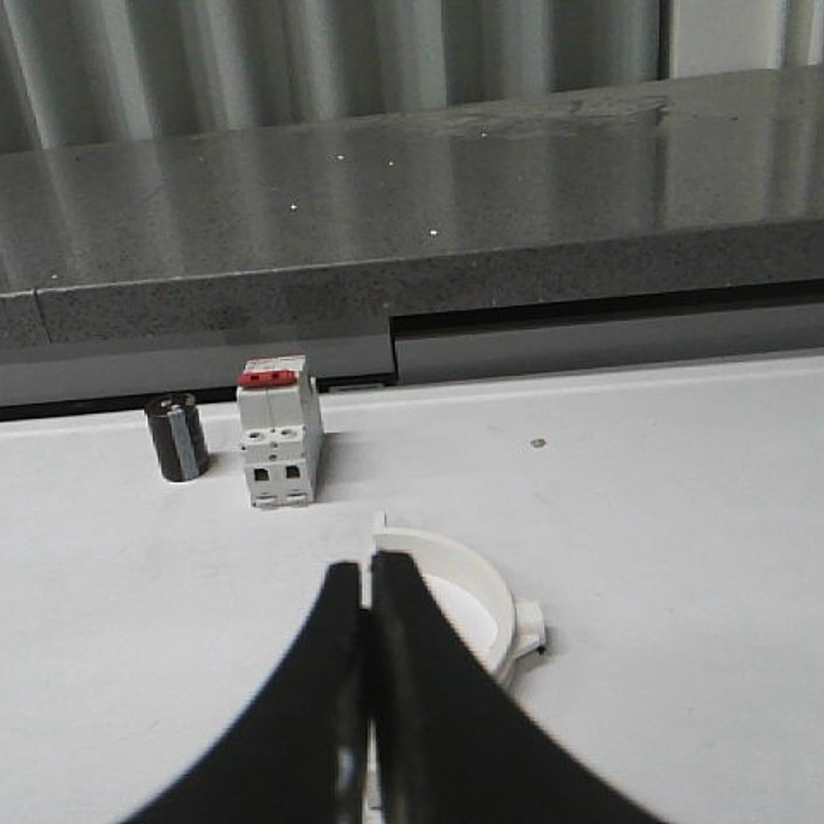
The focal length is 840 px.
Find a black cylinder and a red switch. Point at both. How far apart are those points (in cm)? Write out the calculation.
Black cylinder: pixel (175, 440), depth ≈ 49.9 cm
Red switch: pixel (278, 440), depth ≈ 45.7 cm
Offset across the image ≈ 6.5 cm
Depth offset = 49.9 - 45.7 = 4.2 cm
Straight-line distance = √(offset across the image² + depth offset²) = √(6.5² + 4.2²) = 7.7 cm
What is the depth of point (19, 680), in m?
0.375
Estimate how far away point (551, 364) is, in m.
0.586
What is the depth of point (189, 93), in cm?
109.4
